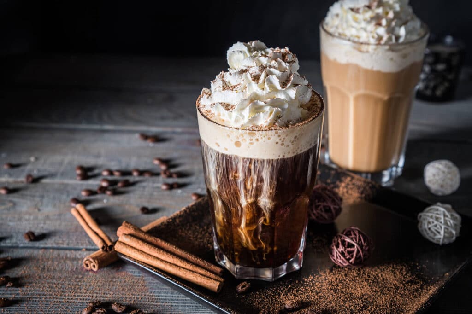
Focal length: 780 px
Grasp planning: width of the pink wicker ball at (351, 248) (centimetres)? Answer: 3.3 centimetres.
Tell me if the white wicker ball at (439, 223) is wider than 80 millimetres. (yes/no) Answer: No.
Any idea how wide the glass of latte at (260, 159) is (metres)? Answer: 0.078 metres.
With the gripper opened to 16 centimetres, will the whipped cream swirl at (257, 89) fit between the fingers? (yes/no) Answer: Yes.
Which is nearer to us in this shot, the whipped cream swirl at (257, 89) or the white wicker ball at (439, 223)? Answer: The whipped cream swirl.
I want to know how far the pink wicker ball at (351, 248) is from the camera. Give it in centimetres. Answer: 57.5 centimetres.
